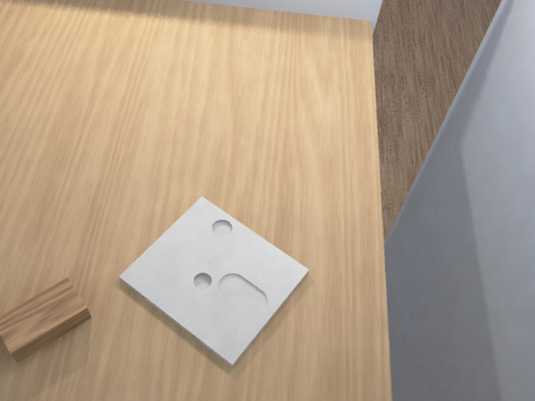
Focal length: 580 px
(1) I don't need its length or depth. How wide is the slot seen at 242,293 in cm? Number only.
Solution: 4.3
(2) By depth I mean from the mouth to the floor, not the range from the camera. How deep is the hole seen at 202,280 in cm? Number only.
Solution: 0.8
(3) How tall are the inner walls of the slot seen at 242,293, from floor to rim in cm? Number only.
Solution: 0.3
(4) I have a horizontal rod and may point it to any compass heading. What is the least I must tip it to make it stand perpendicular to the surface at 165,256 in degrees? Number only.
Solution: 90
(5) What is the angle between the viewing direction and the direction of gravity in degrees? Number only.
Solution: 35
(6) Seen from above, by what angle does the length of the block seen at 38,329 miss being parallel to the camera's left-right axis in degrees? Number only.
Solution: 38
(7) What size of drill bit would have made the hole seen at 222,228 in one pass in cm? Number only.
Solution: 3.1
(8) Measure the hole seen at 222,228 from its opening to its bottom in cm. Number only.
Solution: 0.5
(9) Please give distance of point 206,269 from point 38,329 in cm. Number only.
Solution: 24.0
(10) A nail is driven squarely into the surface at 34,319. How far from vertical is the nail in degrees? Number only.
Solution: 0
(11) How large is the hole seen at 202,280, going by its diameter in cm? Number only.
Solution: 2.6
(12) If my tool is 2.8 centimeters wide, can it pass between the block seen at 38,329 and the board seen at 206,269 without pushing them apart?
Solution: Yep
